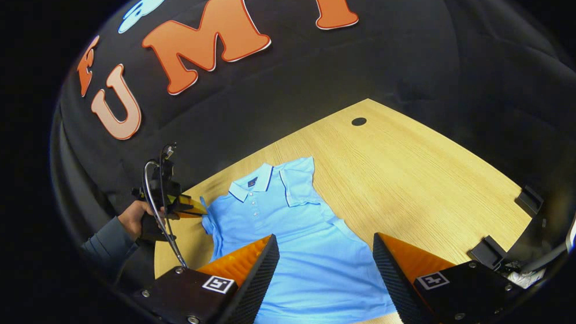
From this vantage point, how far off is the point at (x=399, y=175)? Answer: 14.2 inches
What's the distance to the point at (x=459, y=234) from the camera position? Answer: 7.8 inches
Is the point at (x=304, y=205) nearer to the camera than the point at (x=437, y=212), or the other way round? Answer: the point at (x=437, y=212)
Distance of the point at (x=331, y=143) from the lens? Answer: 21.6 inches
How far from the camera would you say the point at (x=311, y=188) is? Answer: 16.9 inches
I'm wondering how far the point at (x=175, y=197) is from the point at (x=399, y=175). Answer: 20.8 inches
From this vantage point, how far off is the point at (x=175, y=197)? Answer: 15.0 inches
